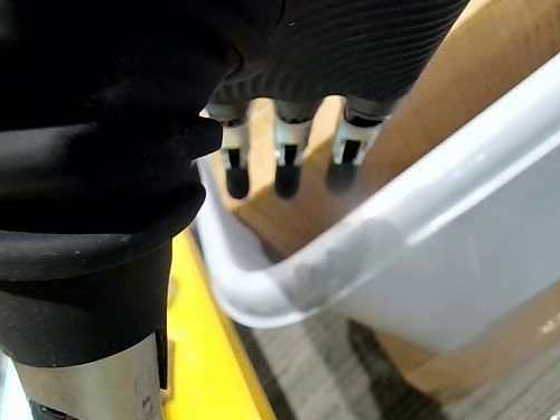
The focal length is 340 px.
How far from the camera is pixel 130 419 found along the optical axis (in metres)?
0.068

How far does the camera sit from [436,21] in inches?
2.81

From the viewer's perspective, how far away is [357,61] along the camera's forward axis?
80mm

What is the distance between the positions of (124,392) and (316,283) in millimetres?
113

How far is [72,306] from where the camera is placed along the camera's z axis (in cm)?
5.2

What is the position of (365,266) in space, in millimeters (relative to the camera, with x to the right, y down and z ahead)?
(41, 27, 166)

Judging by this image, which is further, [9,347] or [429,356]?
[429,356]

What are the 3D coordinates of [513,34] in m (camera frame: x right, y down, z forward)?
(0.109, -0.083, 0.177)

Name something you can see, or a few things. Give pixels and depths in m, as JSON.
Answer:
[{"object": "white bin", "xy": [395, 251], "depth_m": 0.166}, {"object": "cardboard box", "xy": [541, 15], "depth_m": 0.175}]

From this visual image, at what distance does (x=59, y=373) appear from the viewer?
5.7 centimetres

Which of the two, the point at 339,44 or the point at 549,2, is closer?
the point at 339,44

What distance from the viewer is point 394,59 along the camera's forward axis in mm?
81

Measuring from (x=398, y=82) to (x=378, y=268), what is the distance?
10.2 centimetres

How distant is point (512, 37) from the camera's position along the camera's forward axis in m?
0.178

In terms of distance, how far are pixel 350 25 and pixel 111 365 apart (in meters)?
0.081

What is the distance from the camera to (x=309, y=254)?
16.8 centimetres

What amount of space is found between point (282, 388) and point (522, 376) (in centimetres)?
39.1

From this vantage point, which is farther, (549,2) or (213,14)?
(549,2)
